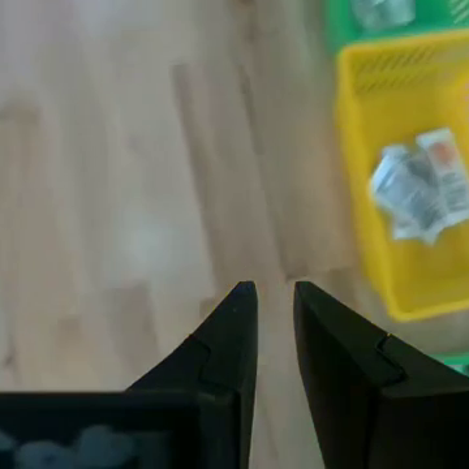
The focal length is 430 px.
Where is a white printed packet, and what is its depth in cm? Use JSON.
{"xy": [459, 196], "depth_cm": 28.1}
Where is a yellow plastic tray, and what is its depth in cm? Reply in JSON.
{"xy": [452, 78], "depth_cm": 27.9}
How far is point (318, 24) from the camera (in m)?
0.287
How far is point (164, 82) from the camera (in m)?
0.276
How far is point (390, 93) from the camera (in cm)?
28.1
